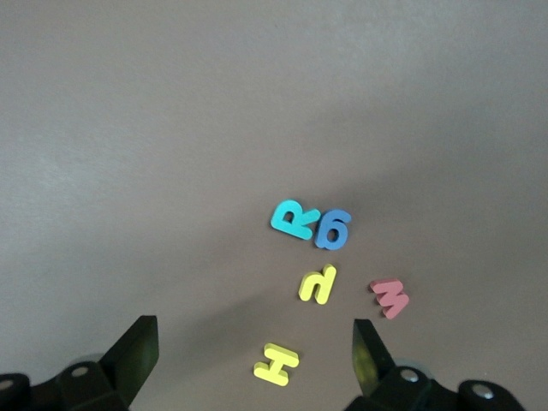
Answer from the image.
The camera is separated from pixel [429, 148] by 264 mm.
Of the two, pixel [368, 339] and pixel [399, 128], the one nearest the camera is pixel [368, 339].
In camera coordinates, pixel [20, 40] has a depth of 224 mm.
